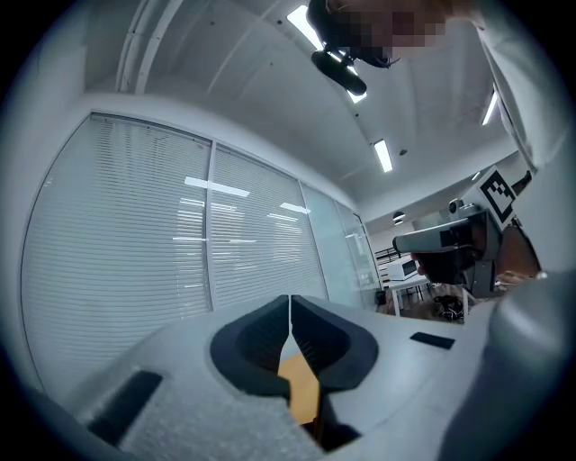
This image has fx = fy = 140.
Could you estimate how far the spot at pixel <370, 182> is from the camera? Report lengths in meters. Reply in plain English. The z-distance from the camera to the spot at pixel <370, 182> is 3.32 meters.
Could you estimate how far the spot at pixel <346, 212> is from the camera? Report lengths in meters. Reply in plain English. The z-distance from the camera to the spot at pixel <346, 212> is 2.79 meters.
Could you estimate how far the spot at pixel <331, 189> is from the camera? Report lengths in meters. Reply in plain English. The z-distance from the camera to the spot at pixel <331, 189> is 2.49 meters.
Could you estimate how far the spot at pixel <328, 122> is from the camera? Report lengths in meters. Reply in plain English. The z-distance from the camera to the spot at pixel <328, 122> is 2.00 meters.
